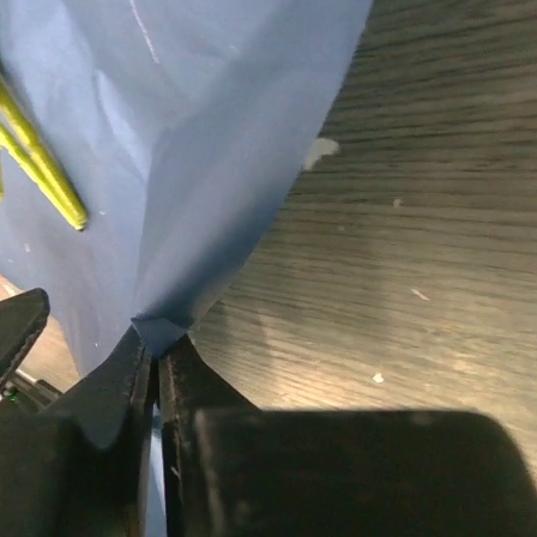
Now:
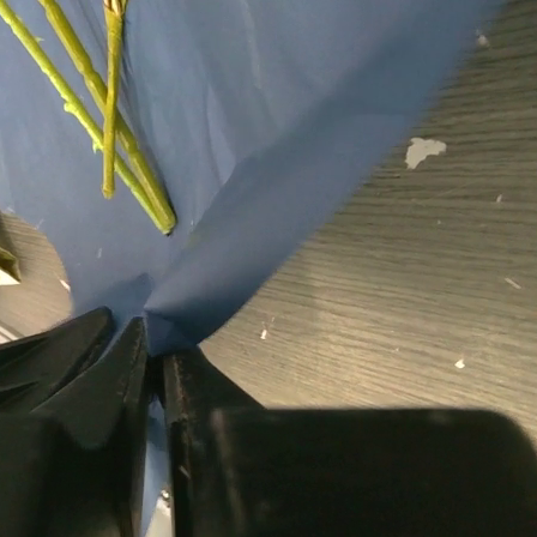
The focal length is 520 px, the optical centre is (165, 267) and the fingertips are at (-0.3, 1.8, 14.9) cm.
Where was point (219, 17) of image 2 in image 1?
[99, 0]
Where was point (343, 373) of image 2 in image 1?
[270, 384]
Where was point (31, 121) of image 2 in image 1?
out of view
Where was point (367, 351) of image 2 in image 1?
[289, 363]
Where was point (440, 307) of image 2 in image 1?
[352, 318]
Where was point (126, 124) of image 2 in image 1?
[24, 118]
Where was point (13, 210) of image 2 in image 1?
out of view
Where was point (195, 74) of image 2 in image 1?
[83, 62]
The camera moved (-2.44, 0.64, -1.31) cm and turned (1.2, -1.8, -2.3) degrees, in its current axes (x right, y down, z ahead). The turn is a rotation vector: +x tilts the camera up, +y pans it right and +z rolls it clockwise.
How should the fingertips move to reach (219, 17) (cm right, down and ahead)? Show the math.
Match in image 1: (99, 0)
Lens distortion: small
Corrected for the turn = (99, 0) rotated by (-1.2, 1.8, 2.3) degrees = (127, 12)
Parallax in x = 127 - 219 = -92 px
Pixels from centre = 127 - 165 = -38 px
Depth = (focal length * move right - pixels from centre * move ahead) / parallax = (520 * (-2.44) - (-38) * (-1.31)) / (-92) = (-1268.8 - 49.78) / (-92) = -1318.58 / (-92) = 14.3 cm
Right of the camera = (x - centre x) * depth / focal length = (219 - 165) * 14.3 / 520 = 1.5 cm
Down from the camera = (y - centre y) * depth / focal length = (17 - 267) * 14.3 / 520 = -6.9 cm
From the fingertips = (right, down, depth) - fingertips = (1.5, -6.9, 14.3) - (-0.3, 1.8, 14.9) = (1.8, -8.7, -0.6) cm
Between the fingers? no
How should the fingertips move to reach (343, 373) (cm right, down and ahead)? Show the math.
Match in image 1: (270, 384)
Lens distortion: small
Corrected for the turn = (270, 384) rotated by (-1.2, 1.8, 2.3) degrees = (283, 401)
Parallax in x = 283 - 343 = -60 px
Pixels from centre = 283 - 165 = 118 px
Depth = (focal length * move right - pixels from centre * move ahead) / parallax = (520 * (-2.44) - 118 * (-1.31)) / (-60) = (-1268.8 - (-154.58)) / (-60) = -1114.22 / (-60) = 18.6 cm
Right of the camera = (x - centre x) * depth / focal length = (343 - 165) * 18.6 / 520 = 6.4 cm
Down from the camera = (y - centre y) * depth / focal length = (373 - 267) * 18.6 / 520 = 3.8 cm
From the fingertips = (right, down, depth) - fingertips = (6.4, 3.8, 18.6) - (-0.3, 1.8, 14.9) = (6.7, 2.0, 3.7) cm
Between the fingers? no
